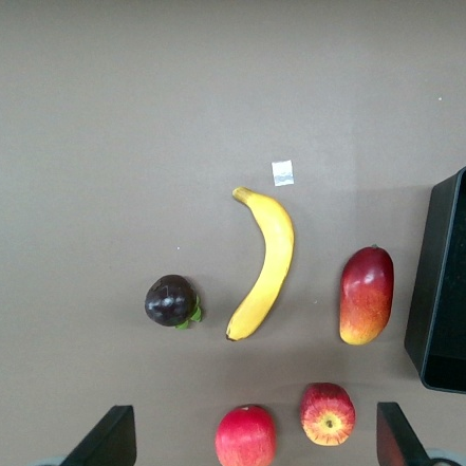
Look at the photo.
What's the move from fingertips to the bin at (429, 264), per gripper axis?

178mm right; 28mm up; 313mm forward

gripper to the apple at (328, 413): go left or go right?

Right

Report the depth value at the apple at (328, 413).

478mm

Find the depth of the banana at (265, 264).

499mm

